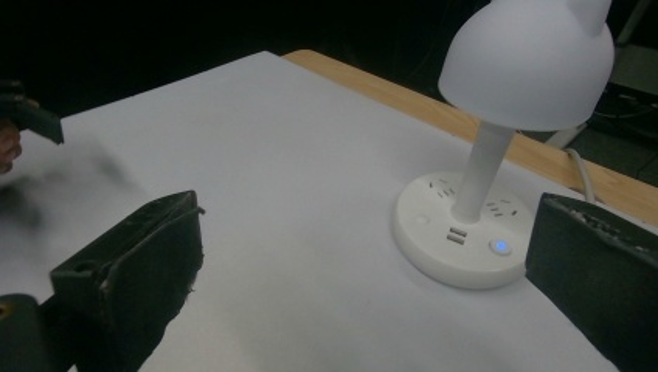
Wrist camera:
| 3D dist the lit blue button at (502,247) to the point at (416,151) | 172 mm. |
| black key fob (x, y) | Can't see any black key fob. |
